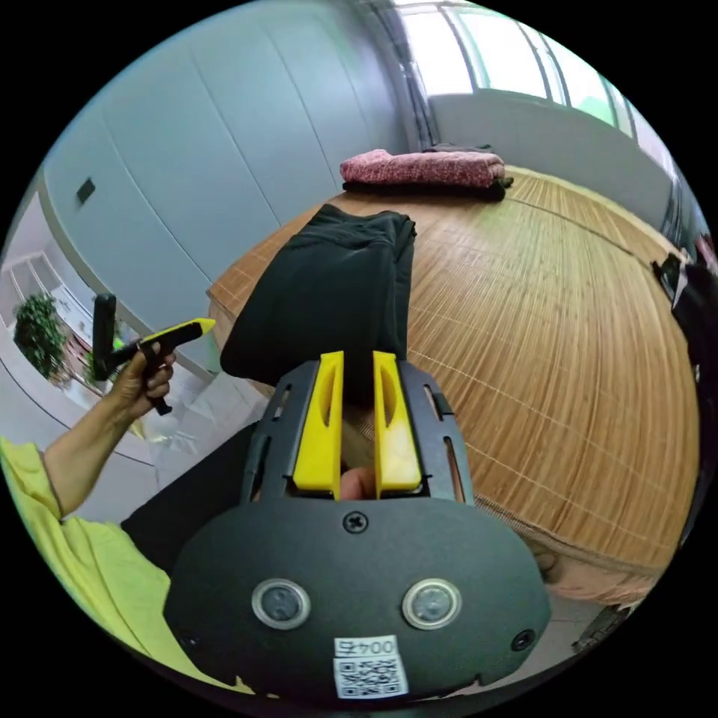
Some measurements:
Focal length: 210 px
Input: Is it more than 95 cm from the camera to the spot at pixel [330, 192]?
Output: Yes.
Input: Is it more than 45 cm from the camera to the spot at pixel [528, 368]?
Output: No.
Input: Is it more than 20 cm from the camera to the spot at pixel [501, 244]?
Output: Yes.
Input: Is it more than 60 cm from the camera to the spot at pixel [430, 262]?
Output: No.
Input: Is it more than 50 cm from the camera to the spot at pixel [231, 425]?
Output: Yes.
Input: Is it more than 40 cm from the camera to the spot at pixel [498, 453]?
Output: No.
